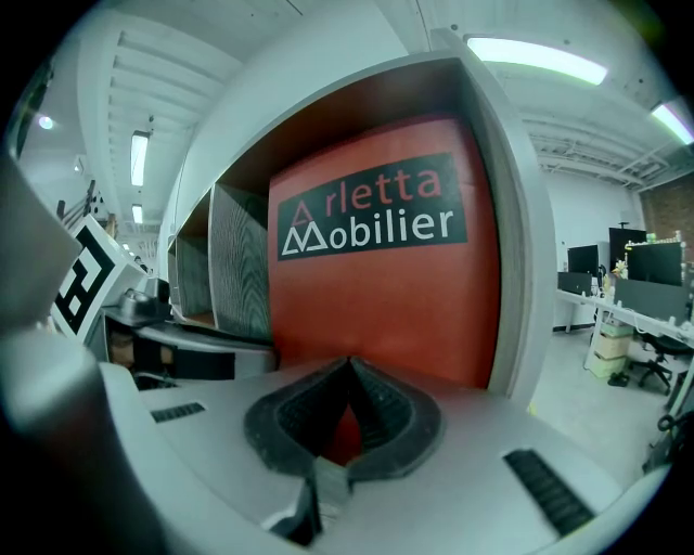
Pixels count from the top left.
How far away does the red book seen at (380, 292) sit from the point where this was shot?
[1] 52 millimeters
[2] 227 millimeters
[3] 109 millimeters
=> 3
does the camera sit more than 68 millimeters from point (486, 344)
[1] Yes
[2] No
=> 1
Which is nearer to the camera, would you say: point (397, 138) or point (294, 359)?
[1] point (294, 359)
[2] point (397, 138)
=> 2
